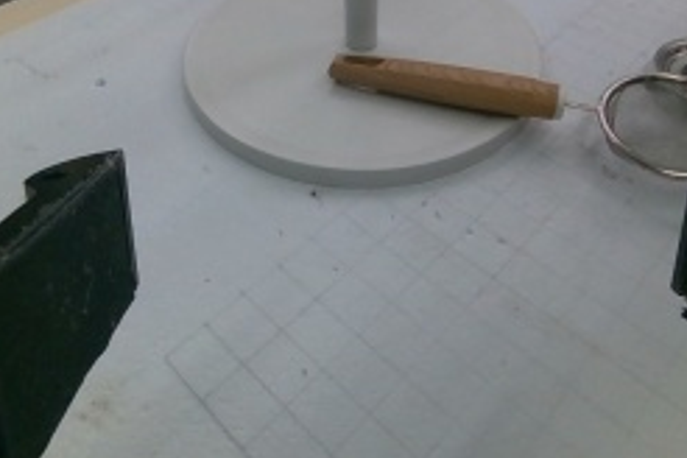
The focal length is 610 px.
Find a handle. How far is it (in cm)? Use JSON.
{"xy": [498, 93], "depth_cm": 30.3}
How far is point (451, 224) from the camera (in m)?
0.278
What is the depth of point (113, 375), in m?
0.228
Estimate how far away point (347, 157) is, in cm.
29.4
